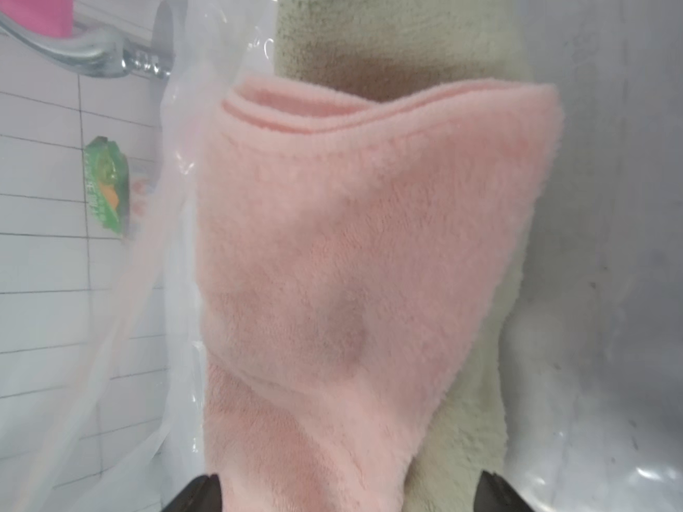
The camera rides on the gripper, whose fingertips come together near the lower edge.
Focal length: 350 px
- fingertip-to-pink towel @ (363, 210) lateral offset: right 0.3 cm
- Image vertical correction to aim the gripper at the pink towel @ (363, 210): up
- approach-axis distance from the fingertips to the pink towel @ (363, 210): 4.7 cm
